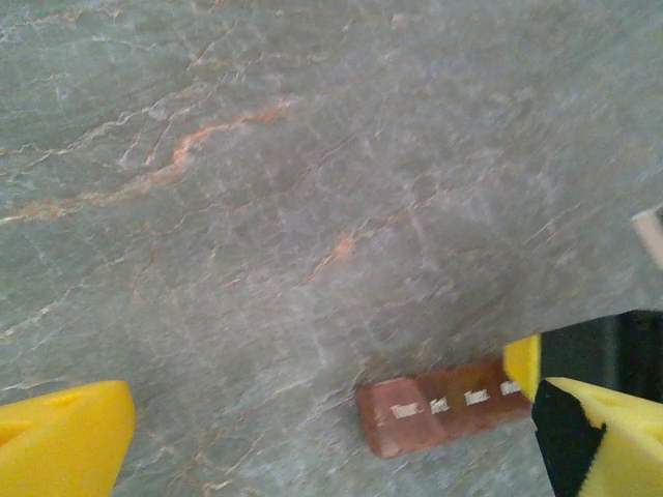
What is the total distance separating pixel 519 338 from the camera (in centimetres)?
30.0

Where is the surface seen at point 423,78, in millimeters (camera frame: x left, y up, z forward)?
(-79, 140, 330)

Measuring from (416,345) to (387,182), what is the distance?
0.373 feet

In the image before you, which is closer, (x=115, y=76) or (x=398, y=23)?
(x=115, y=76)

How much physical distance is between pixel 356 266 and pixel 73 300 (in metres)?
0.159

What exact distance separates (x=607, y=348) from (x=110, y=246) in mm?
249

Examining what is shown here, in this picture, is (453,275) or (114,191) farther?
(453,275)

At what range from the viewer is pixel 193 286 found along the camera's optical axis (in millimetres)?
222

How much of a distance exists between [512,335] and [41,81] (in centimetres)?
33.9

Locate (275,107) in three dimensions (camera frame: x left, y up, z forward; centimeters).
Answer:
(3.4, 9.5, 27.1)

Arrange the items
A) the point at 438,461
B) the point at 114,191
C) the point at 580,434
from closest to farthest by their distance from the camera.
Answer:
1. the point at 580,434
2. the point at 114,191
3. the point at 438,461

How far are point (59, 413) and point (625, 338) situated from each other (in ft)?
0.724

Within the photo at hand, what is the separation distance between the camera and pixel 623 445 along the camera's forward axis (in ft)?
0.218

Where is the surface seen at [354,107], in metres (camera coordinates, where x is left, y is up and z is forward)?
(-0.021, 0.104, 0.296)

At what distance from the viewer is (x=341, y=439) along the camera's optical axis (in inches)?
9.12

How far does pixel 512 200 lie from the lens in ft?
1.092

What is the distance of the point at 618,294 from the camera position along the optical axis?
354 mm

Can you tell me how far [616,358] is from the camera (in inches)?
7.34

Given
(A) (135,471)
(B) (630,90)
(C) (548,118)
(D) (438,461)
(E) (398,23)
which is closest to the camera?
(A) (135,471)

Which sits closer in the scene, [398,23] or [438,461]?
[438,461]

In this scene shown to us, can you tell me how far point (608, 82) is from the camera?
43.7 centimetres

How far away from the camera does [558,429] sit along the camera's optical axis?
84 mm
